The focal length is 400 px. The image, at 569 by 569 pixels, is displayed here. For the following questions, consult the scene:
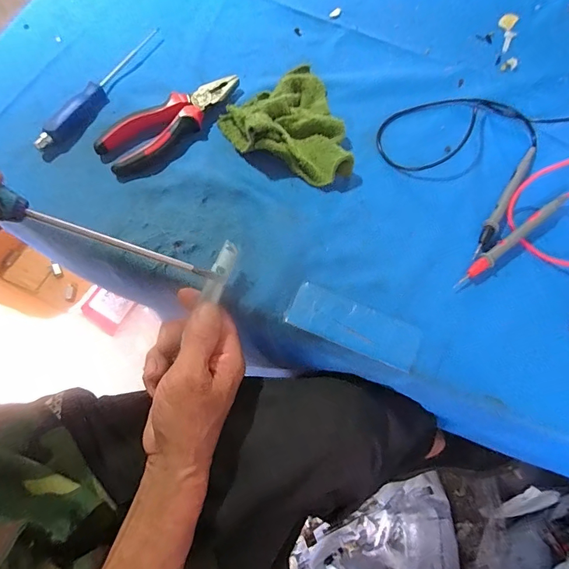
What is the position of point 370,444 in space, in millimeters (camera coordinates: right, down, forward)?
(76, 141, 349)

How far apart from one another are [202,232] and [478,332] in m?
0.27

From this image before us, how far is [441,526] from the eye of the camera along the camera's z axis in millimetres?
822

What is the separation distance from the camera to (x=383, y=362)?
33.6 cm

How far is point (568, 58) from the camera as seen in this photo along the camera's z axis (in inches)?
17.80

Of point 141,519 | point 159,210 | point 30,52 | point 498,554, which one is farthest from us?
point 498,554

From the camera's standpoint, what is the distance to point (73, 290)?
1022 mm

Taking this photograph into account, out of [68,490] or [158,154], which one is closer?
[68,490]

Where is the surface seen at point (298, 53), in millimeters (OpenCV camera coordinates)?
(16, -265, 455)

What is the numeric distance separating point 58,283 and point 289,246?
0.88 m

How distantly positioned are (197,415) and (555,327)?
0.31 m

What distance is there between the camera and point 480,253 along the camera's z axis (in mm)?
360

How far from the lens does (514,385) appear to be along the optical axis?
0.33m

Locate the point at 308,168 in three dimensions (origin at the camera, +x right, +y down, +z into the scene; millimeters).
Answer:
(24, -114, 387)

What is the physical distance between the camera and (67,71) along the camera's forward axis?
439 millimetres

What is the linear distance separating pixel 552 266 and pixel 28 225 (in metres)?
0.49

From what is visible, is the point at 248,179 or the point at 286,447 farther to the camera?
the point at 248,179

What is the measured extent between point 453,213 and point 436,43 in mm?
224

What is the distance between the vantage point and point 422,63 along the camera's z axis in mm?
448

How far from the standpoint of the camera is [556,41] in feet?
1.53

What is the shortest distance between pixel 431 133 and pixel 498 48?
157 millimetres

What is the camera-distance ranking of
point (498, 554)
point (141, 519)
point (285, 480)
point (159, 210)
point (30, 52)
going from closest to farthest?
point (141, 519), point (285, 480), point (159, 210), point (30, 52), point (498, 554)

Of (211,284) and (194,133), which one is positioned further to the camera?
(194,133)
